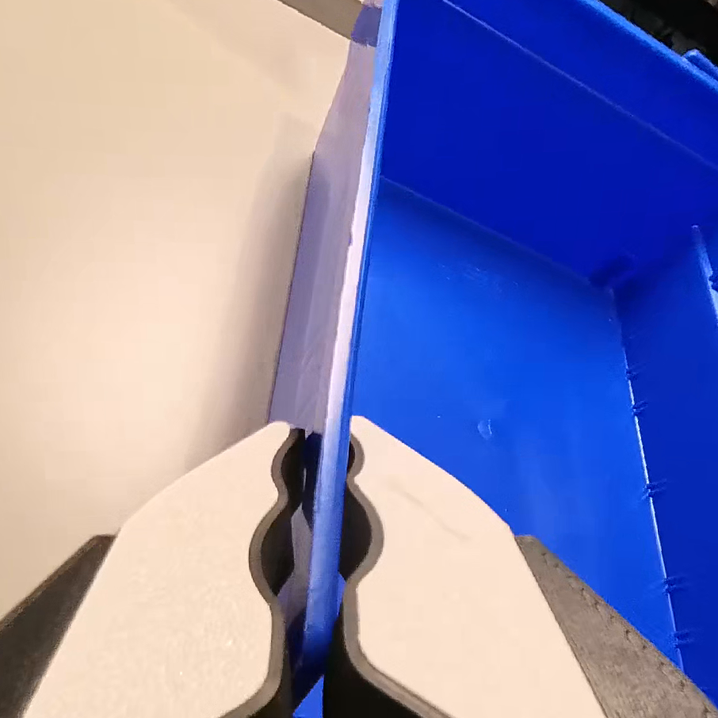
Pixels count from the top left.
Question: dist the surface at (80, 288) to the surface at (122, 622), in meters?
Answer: 0.171

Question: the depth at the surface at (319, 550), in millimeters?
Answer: 105

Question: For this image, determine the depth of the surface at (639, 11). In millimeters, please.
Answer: 1882

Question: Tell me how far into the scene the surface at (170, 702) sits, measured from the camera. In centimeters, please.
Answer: 6.3

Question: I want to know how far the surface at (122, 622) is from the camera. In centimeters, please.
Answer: 7.4

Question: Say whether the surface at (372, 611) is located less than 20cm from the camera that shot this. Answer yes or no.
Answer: Yes.

